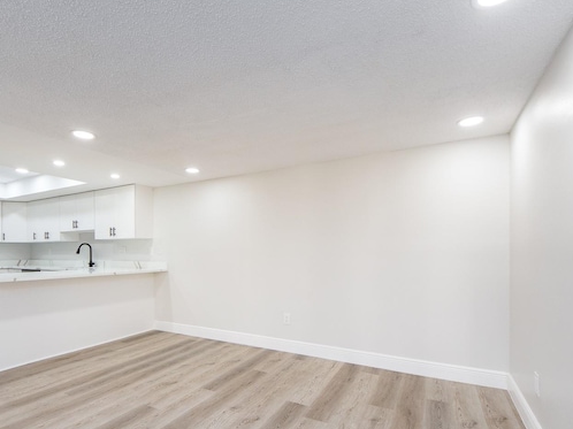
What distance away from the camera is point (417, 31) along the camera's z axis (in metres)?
1.59

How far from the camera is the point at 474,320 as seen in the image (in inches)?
117

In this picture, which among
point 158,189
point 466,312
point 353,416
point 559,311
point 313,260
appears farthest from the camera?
point 158,189

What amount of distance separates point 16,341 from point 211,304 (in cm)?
213

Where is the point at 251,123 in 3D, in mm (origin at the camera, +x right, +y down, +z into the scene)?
(-289, -705, 2581)

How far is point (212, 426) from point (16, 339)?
8.08 ft

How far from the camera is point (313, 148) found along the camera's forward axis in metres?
3.25

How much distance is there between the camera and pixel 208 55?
168 centimetres

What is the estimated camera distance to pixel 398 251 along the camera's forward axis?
130 inches

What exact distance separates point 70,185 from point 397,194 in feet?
14.9

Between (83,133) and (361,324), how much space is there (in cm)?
318

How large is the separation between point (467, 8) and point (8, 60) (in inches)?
86.1

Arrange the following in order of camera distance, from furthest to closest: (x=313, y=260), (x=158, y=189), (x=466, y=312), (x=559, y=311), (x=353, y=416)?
(x=158, y=189), (x=313, y=260), (x=466, y=312), (x=353, y=416), (x=559, y=311)

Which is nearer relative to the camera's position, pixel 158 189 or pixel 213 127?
pixel 213 127

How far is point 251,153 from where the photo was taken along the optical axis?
333 cm

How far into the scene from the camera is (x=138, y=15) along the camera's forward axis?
1368 mm

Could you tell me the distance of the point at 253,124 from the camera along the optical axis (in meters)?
2.61

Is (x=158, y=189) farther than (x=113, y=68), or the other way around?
(x=158, y=189)

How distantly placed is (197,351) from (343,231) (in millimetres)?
2190

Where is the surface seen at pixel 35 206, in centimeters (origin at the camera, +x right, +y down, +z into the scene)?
(-478, -15, 577)

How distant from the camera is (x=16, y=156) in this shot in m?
3.22

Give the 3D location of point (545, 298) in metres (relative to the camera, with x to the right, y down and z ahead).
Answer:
(1.43, 0.48, 1.93)
